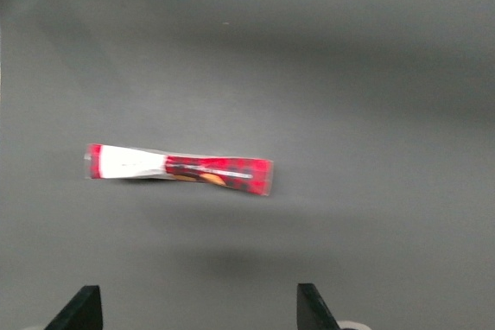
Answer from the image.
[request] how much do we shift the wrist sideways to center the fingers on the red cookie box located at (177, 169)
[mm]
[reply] 36 millimeters to the left.
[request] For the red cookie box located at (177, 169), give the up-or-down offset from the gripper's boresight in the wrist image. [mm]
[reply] 27 millimeters up.
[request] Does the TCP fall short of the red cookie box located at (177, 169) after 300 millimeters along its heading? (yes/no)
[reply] No.
